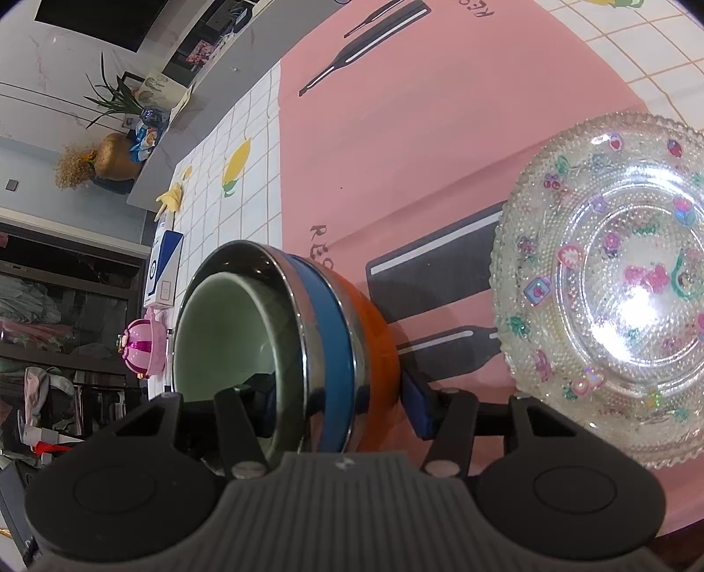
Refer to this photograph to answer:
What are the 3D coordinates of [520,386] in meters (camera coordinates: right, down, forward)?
(0.072, 0.037, 0.119)

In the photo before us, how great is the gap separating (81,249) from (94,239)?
15.9 cm

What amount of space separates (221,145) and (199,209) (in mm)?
106

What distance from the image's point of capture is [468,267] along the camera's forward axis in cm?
16.5

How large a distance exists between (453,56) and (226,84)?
1.447 meters

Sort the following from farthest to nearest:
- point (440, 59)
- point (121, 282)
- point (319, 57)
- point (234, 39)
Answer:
point (121, 282), point (234, 39), point (319, 57), point (440, 59)

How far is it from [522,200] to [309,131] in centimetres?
22.7

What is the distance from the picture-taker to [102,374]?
5.522 ft

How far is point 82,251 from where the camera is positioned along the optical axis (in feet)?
5.835

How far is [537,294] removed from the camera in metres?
0.121

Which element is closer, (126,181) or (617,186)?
(617,186)

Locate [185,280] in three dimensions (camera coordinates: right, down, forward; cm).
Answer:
(-22.5, -2.2, 42.2)

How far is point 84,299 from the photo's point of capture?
1.932 m

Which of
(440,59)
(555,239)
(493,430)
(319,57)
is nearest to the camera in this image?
(493,430)

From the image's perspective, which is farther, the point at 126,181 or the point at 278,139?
the point at 126,181

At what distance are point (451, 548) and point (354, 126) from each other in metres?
0.273

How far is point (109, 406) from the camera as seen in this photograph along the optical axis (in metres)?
1.586

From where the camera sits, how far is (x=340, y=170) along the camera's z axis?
245 mm

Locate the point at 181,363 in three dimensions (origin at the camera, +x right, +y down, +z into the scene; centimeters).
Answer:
(-8.7, 3.6, 15.5)

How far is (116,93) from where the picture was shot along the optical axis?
1.172 metres

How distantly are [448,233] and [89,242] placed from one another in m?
2.430

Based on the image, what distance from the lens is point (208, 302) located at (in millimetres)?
151

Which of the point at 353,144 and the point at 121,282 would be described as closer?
the point at 353,144
